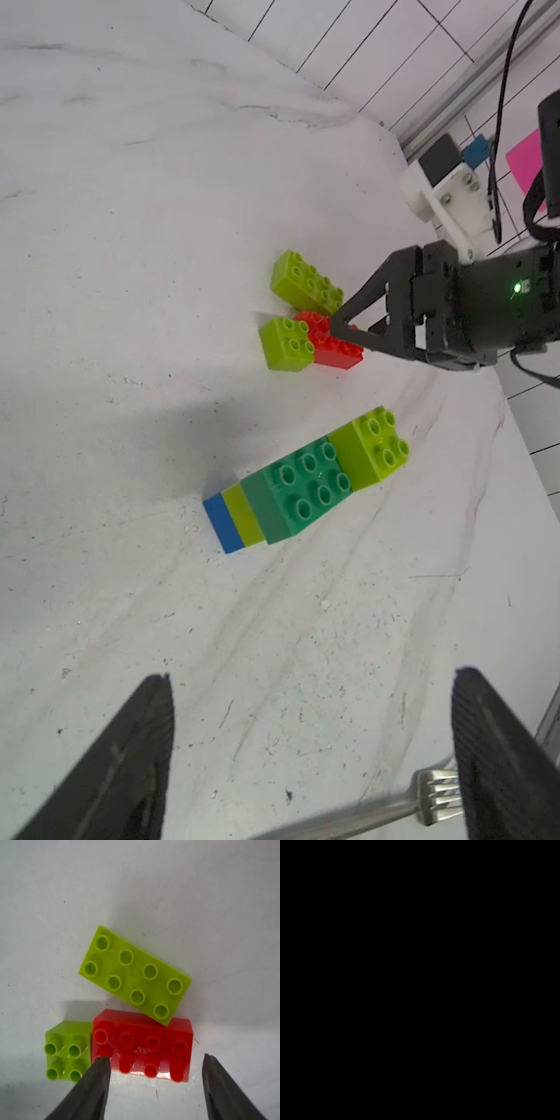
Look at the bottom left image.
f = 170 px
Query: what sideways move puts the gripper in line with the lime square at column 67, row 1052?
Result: It's 5.7 centimetres to the left.
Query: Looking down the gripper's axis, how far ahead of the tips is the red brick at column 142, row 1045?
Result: That'd be 1.4 centimetres.
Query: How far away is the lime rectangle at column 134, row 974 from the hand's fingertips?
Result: 5.1 centimetres.
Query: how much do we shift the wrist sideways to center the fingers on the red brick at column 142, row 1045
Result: Around 0.9 centimetres to the left.
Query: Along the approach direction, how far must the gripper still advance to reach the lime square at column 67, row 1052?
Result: About 1.2 centimetres along the axis.
